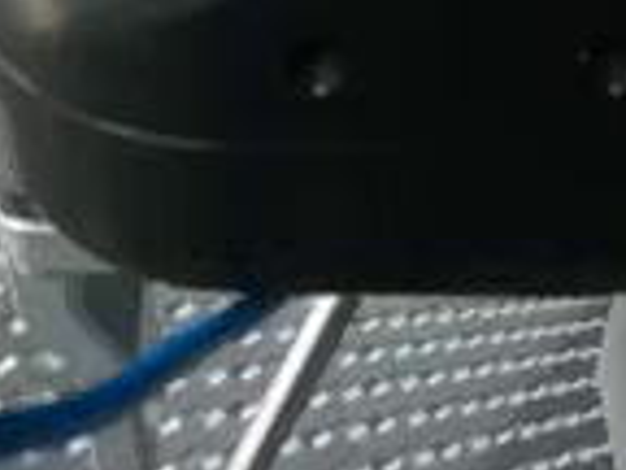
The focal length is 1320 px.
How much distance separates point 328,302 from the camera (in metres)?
0.233

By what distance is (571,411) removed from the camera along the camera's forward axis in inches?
16.39

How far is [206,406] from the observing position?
0.316 metres

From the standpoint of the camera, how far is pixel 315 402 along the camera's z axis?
347 mm

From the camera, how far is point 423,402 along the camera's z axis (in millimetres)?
373

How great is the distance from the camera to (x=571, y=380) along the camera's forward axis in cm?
44.1

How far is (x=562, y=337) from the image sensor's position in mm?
472
